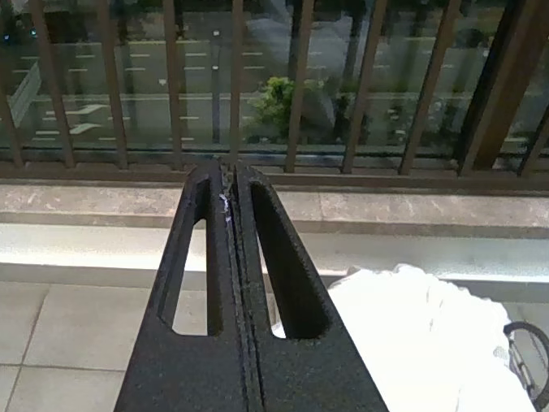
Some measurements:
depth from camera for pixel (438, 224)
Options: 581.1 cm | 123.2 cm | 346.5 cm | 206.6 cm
123.2 cm
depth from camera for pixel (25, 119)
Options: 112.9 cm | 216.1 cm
112.9 cm
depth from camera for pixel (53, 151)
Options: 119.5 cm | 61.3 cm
119.5 cm
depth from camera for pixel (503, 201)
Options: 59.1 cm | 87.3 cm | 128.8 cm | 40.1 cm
128.8 cm
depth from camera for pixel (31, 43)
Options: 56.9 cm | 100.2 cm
100.2 cm
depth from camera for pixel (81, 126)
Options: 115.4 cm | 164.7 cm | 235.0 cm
115.4 cm
